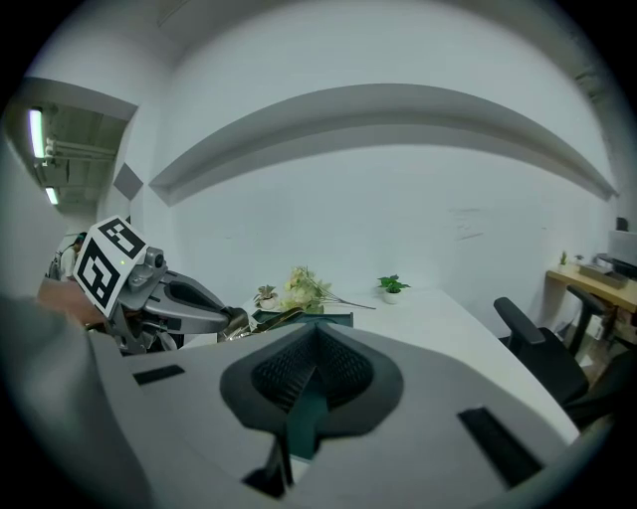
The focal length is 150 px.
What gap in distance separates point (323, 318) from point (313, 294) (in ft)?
0.562

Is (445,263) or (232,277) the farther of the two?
(232,277)

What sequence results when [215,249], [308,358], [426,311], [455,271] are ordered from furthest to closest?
[215,249] → [455,271] → [426,311] → [308,358]

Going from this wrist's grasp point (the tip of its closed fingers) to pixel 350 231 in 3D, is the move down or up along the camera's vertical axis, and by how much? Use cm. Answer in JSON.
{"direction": "up", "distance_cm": 12.6}

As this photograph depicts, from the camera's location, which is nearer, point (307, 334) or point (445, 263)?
point (307, 334)

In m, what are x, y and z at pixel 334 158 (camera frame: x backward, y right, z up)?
(-0.510, 0.055, 0.346)

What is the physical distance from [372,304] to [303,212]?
42.1 cm

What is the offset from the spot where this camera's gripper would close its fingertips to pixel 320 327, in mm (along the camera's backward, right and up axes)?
(9, 8, 0)

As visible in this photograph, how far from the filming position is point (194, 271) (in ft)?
2.503

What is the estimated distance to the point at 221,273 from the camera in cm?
70.9

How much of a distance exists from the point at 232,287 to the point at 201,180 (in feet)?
2.009

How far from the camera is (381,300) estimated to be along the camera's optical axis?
493mm

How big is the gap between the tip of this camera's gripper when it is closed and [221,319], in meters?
0.122

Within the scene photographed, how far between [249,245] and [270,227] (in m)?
0.137

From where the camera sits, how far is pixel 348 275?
56.8 cm

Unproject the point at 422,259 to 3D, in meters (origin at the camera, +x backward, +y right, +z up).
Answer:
(-0.500, 0.382, -0.034)

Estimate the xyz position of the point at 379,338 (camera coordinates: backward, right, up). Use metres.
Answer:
(-0.082, 0.037, -0.054)

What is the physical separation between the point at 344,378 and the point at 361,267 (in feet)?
1.652

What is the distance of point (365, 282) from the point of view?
0.558 m

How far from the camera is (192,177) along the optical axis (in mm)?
669

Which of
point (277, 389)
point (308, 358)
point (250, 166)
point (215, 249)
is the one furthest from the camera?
point (215, 249)

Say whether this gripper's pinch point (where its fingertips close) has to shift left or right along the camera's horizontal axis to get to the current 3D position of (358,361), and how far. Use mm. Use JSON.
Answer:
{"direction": "right", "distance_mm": 26}

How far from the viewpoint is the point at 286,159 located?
547 mm

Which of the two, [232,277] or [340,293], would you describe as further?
[232,277]

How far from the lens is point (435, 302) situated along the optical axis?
415mm

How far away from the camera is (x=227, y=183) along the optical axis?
2.039 ft

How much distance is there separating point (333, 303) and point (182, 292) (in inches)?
17.28
